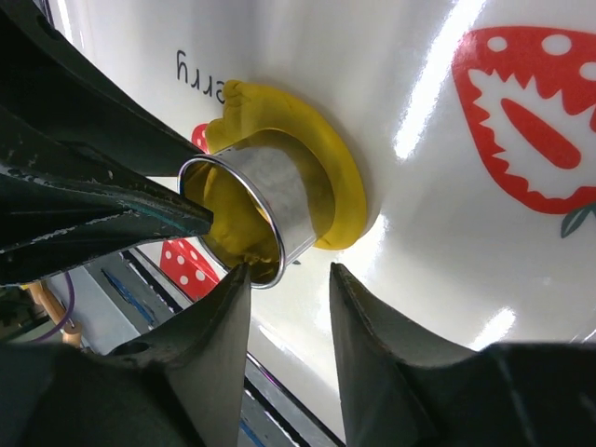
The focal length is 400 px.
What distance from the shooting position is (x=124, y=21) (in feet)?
0.732

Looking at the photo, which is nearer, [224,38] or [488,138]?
[488,138]

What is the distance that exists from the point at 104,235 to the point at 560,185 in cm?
15.6

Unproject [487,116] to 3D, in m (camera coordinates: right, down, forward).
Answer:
(0.055, -0.031, 0.118)

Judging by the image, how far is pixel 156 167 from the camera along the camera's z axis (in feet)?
0.582

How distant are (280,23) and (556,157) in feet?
0.348

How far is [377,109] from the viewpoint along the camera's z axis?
14.1 cm

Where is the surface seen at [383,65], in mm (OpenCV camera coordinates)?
(28, -52, 133)

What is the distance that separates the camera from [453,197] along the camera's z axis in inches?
5.32

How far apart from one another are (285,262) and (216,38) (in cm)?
10.7

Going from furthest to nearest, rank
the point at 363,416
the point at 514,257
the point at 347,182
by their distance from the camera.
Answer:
the point at 347,182 > the point at 514,257 > the point at 363,416

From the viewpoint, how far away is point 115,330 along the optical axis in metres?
0.550

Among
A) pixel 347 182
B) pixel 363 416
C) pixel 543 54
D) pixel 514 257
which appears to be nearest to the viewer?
pixel 363 416

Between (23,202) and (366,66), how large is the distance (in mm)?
123

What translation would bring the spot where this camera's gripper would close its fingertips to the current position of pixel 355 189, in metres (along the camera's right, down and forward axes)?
(0.025, -0.031, 0.008)

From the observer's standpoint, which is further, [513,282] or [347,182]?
[347,182]

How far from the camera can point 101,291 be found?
51.5 centimetres

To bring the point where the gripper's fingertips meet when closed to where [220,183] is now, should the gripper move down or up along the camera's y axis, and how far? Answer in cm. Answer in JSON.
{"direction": "up", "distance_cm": 3.4}

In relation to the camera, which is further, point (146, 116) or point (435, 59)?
point (146, 116)

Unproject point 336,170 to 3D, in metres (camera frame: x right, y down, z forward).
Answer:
(0.015, -0.021, 0.158)

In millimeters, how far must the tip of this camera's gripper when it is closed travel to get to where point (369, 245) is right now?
40

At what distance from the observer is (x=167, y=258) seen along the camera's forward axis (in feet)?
0.999

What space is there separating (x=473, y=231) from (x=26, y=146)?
13.8cm

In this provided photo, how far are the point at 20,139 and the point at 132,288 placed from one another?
34.7cm

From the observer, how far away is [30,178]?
0.108m

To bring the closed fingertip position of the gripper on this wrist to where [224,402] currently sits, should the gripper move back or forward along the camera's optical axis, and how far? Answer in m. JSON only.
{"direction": "back", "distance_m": 0.067}

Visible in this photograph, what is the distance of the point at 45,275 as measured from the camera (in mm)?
149
